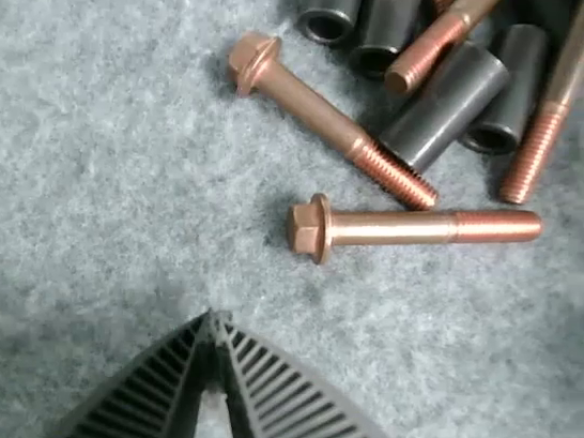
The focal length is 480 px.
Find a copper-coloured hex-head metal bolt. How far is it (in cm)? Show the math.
Position in the image: (255, 66)
Opposite edges: (236, 44), (392, 194)
Size in pixels = √((392 − 236)² + (194 − 44)²) = 216 px
Physical size ≈ 6.9 cm
Depth = focal length × physical size / size in pixels = 480 × 6.9 / 216 = 15.3 cm
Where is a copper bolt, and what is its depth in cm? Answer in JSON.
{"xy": [533, 155], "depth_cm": 15.1}
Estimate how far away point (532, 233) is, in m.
0.151
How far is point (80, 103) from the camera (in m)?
0.163
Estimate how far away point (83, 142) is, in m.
0.162
